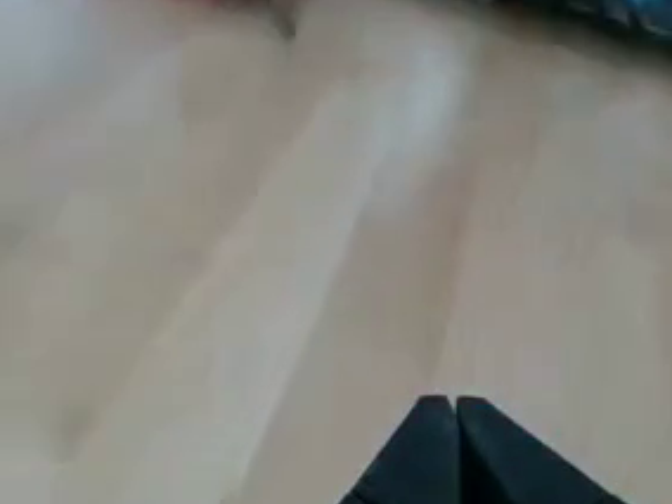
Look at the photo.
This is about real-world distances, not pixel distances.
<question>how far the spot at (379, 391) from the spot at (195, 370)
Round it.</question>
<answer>Roughly 6 centimeters in a straight line.</answer>
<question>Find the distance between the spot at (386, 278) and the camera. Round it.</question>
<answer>Depth: 32 centimeters.</answer>
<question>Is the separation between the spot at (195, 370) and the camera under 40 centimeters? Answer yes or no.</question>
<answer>yes</answer>
